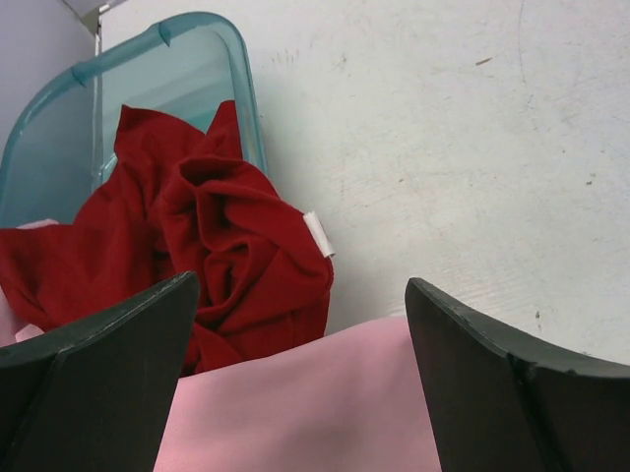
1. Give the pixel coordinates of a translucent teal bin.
x=177, y=69
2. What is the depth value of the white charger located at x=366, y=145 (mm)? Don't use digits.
Not found
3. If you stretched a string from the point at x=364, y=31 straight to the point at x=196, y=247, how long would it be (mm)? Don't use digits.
Two hundred sixty-five millimetres
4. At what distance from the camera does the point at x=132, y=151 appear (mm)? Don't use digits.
Three hundred seventy-six millimetres
